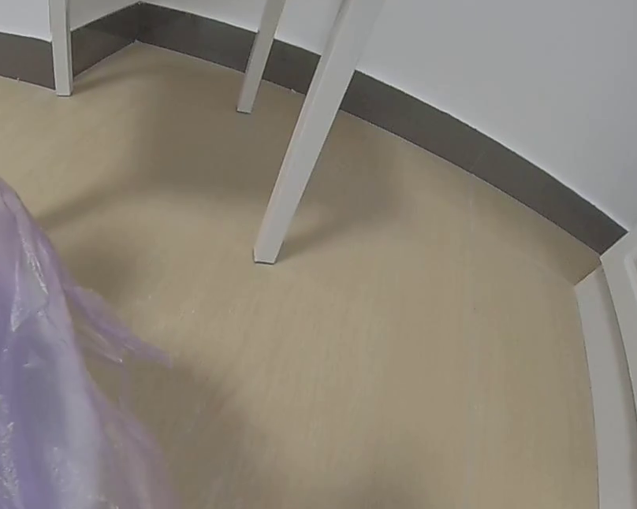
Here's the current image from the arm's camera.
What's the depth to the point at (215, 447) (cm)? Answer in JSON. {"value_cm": 34.9}
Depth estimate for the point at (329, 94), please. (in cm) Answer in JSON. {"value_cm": 37.3}
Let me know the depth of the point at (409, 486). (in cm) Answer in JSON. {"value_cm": 39.1}
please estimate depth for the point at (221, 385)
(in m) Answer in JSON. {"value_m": 0.395}
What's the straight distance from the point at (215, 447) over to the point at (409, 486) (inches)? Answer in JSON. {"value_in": 8.5}
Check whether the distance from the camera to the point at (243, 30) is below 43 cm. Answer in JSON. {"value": false}
